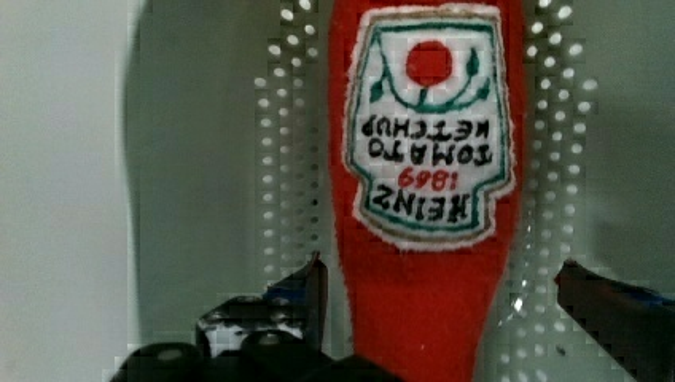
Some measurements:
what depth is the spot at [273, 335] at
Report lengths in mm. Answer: 103 mm
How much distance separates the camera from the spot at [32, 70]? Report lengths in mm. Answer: 181 mm
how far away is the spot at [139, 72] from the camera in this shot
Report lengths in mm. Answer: 184 mm
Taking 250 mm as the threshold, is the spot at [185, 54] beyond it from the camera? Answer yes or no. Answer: no
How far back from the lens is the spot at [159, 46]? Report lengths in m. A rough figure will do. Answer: 0.18 m
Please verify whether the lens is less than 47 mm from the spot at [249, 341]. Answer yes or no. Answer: no
